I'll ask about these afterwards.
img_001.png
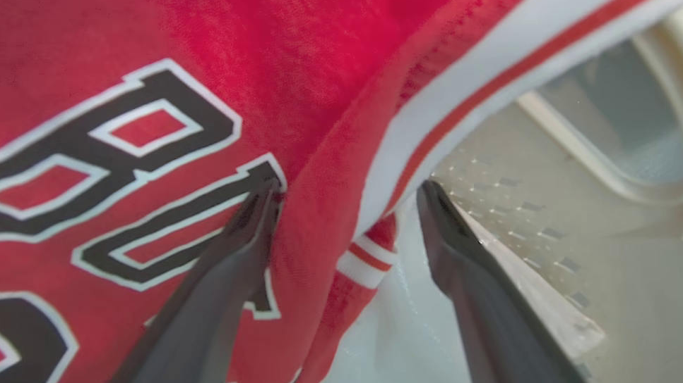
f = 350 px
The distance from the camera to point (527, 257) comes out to 5.1 inches.
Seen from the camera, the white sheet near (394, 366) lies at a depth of 6.1 inches.
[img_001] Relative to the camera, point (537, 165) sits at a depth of 4.3 inches.
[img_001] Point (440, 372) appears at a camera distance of 6.0 inches.
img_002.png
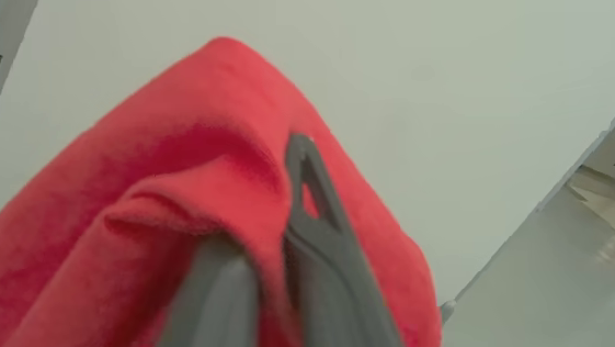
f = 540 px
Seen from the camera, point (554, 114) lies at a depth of 37.5 inches.
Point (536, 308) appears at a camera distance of 88.3 inches.
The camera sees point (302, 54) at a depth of 25.2 inches.
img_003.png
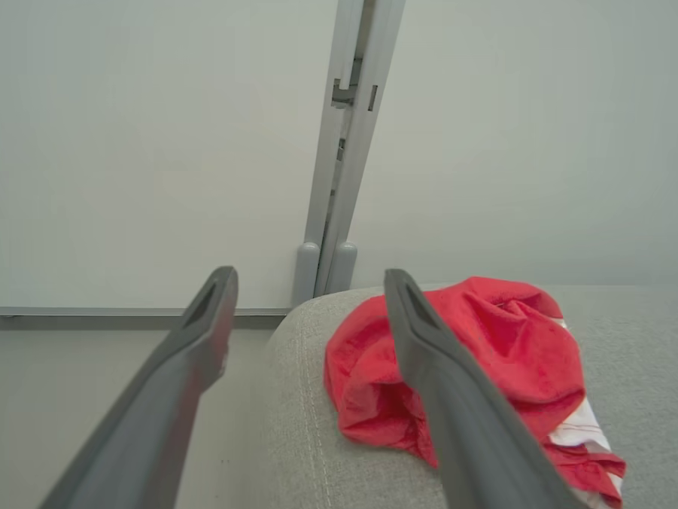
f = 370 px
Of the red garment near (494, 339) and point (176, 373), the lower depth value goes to point (176, 373).
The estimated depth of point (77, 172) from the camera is 19.4 inches.
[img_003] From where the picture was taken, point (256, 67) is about 18.8 inches away.
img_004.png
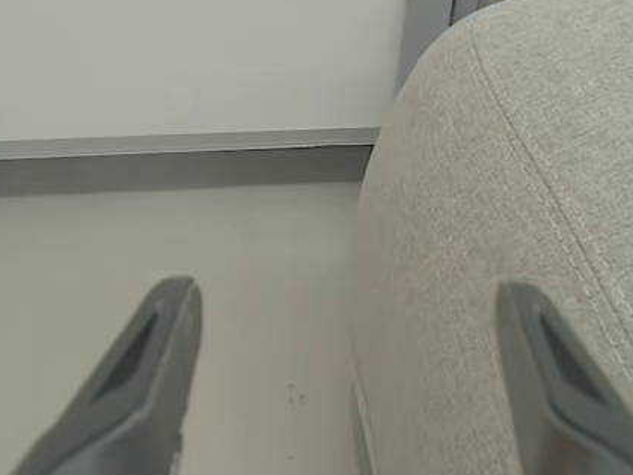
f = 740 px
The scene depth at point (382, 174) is 15.8 inches.
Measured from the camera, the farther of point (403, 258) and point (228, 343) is point (228, 343).
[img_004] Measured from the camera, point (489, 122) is 12.3 inches away.
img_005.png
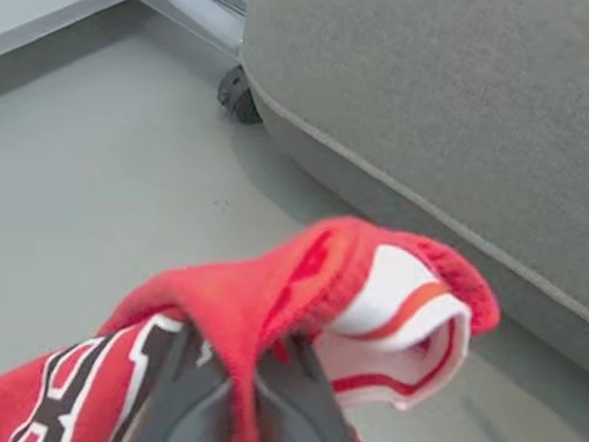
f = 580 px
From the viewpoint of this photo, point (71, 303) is 17.9 inches away.
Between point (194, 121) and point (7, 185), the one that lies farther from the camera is point (194, 121).
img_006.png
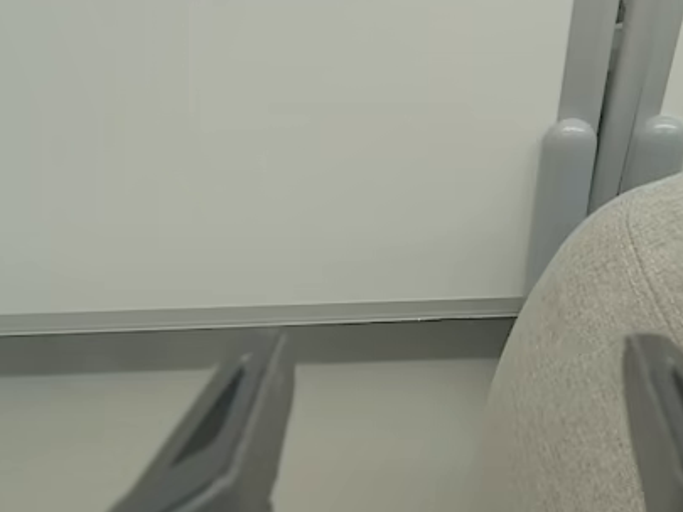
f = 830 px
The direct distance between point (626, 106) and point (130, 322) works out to 16.4 inches.
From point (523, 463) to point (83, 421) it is 18.3 inches.
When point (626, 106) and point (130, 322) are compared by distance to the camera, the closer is point (626, 106).
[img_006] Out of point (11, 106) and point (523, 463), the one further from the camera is point (11, 106).
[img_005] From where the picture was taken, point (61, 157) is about 21.8 inches away.
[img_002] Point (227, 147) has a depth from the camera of 3.8 inches.
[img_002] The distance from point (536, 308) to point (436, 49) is 70.9 inches.
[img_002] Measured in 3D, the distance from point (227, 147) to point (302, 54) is 22.1 inches.
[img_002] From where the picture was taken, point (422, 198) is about 37.1 inches away.
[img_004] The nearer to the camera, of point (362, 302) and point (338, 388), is point (362, 302).
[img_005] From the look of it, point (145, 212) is 20.9 inches from the camera.
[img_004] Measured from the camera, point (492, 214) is 11.3 inches away.
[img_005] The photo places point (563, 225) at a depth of 14.7 inches.
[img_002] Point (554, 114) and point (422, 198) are 10.6 inches apart.
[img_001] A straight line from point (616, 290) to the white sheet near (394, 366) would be 3.6 inches long.
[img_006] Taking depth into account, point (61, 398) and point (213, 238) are 7.7 inches apart.
